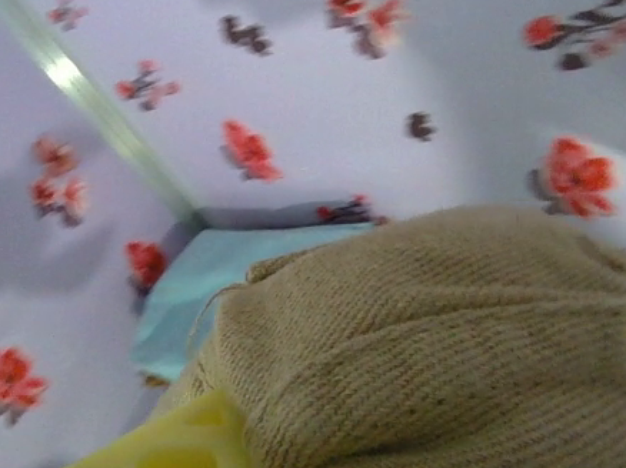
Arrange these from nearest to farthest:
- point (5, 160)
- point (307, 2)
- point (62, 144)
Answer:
1. point (307, 2)
2. point (5, 160)
3. point (62, 144)

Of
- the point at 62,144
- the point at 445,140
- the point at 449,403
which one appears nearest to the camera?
the point at 449,403

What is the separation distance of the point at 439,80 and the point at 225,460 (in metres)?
0.580

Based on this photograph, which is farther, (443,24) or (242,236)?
(242,236)

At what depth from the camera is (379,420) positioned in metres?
0.065

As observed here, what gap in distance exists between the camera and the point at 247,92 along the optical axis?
2.345 feet

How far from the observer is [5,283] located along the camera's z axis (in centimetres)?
73.3

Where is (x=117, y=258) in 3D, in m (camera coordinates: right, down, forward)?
(-0.314, 0.040, 0.874)

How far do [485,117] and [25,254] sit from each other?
0.629 m

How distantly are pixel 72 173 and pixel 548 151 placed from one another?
65.1 cm

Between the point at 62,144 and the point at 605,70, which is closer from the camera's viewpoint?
the point at 605,70

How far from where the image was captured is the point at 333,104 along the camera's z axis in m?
0.677

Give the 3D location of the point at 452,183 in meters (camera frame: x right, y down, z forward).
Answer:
(0.169, -0.063, 0.695)

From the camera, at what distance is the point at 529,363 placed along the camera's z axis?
0.225ft

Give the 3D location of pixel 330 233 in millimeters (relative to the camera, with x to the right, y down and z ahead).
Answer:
(23, -2, 776)

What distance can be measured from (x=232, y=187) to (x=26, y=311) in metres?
0.355

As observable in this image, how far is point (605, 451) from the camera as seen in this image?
0.224 ft

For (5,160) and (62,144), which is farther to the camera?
(62,144)

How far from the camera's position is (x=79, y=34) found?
2.484 feet

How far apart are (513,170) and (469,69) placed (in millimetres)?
138

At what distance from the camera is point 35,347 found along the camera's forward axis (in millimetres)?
763

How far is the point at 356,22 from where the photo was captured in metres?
0.580

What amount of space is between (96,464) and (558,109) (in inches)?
23.23
